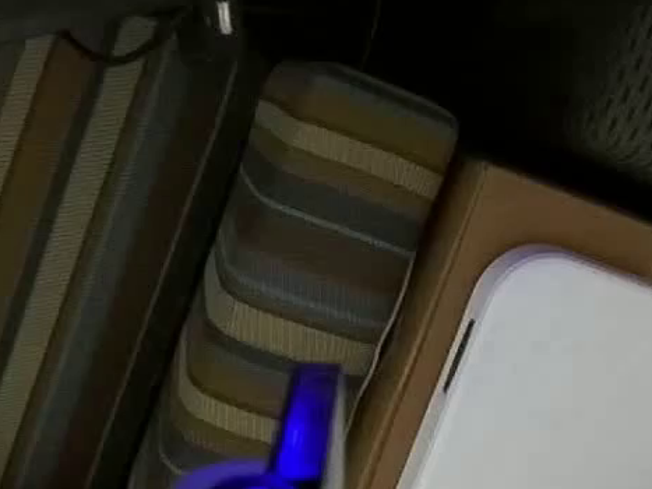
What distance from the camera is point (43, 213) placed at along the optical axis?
900 millimetres

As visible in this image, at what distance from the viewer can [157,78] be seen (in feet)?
2.94

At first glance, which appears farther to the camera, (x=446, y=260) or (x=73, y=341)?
(x=73, y=341)

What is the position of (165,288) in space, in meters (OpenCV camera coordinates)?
(-0.140, 0.040, 0.928)

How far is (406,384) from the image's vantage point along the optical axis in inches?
29.34

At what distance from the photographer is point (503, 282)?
0.71 meters

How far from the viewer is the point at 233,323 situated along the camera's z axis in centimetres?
75.1

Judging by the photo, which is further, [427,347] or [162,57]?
[162,57]

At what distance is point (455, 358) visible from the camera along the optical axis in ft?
2.39

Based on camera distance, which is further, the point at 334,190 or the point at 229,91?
the point at 229,91

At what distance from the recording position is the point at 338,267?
742mm

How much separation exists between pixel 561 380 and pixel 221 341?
0.25 metres

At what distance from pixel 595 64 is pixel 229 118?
321 mm

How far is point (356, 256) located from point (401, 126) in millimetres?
99

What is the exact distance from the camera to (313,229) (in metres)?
0.74

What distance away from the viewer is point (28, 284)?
910 millimetres

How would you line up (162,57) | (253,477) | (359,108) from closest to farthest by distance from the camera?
(253,477) < (359,108) < (162,57)

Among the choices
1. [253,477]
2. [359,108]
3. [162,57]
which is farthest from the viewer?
[162,57]

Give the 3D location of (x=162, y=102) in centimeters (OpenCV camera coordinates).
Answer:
(-13.7, -12.0, 90.0)

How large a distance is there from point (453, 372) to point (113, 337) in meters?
0.34

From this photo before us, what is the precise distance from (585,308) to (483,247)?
8.5 centimetres

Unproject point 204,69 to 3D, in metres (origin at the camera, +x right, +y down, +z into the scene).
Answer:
(-0.102, -0.149, 0.902)

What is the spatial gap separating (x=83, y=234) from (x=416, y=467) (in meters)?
0.37
